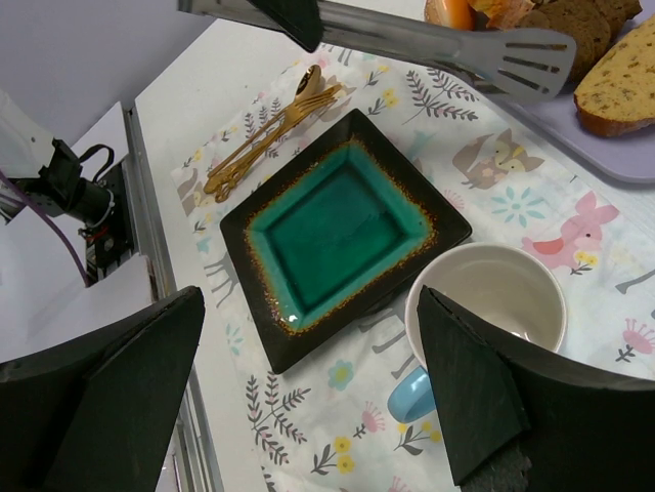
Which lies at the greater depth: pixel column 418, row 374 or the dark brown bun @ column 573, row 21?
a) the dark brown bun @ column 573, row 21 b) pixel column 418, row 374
a)

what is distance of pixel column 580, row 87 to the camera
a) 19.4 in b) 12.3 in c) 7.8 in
b)

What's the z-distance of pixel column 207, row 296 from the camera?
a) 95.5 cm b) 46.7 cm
b)

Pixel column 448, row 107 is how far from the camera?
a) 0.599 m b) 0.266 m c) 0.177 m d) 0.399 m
d)

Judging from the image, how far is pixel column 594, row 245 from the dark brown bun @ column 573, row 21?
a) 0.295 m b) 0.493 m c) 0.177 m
c)

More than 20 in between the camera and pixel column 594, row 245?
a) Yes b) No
b)

